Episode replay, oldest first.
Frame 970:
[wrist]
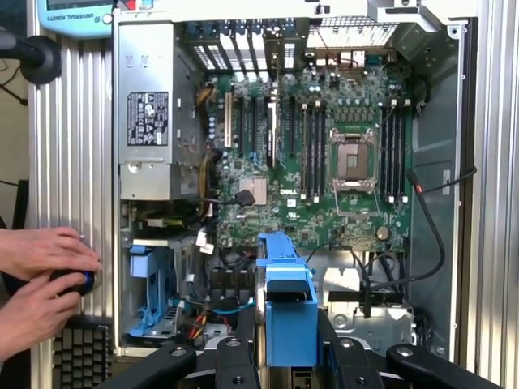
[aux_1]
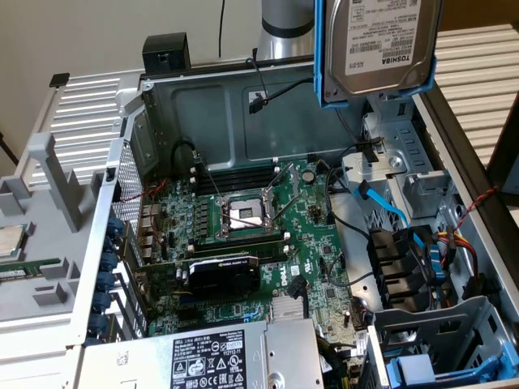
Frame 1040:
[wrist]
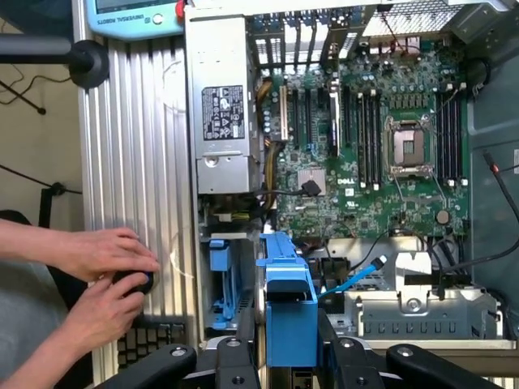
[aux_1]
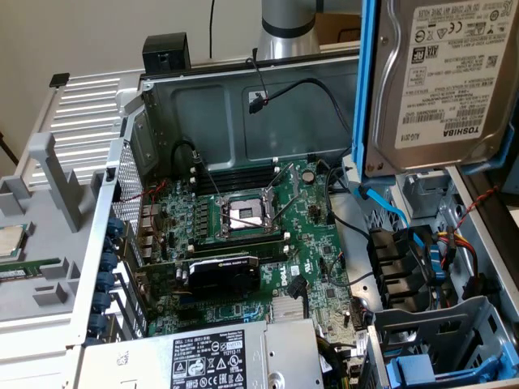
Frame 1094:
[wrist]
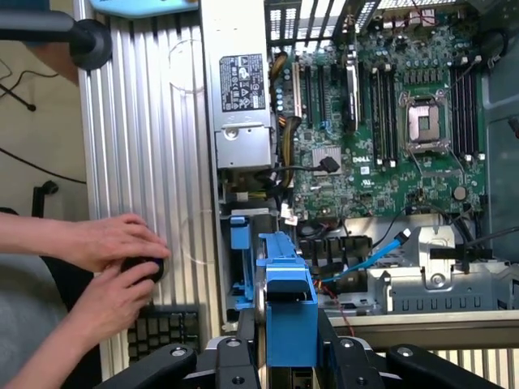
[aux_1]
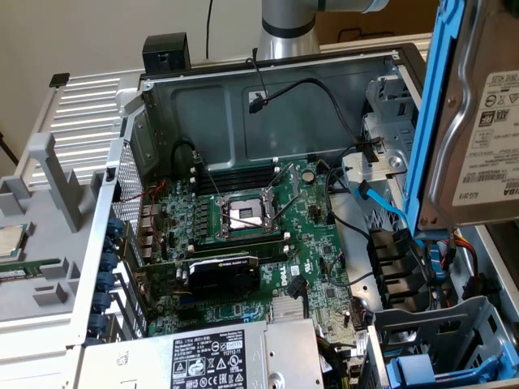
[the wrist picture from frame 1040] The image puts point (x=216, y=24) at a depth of 37.8 cm.
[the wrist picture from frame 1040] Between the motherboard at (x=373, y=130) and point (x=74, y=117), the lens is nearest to the motherboard at (x=373, y=130).
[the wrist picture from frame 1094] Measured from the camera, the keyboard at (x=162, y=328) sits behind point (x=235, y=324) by 14.8 cm.
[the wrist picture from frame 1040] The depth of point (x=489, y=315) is 38.7 cm.
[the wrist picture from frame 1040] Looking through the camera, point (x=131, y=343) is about 55.0 cm away.
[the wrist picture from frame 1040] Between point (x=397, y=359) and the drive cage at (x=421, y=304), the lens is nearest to point (x=397, y=359).
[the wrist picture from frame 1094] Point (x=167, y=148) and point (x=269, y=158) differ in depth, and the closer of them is point (x=269, y=158).
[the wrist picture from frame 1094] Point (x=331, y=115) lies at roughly 50.9 cm from the camera.
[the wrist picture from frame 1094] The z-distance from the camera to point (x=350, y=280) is 43.5 cm.
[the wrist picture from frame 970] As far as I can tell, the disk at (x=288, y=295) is 11.9 cm from the camera.
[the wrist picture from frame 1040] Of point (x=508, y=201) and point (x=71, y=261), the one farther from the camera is point (x=71, y=261).
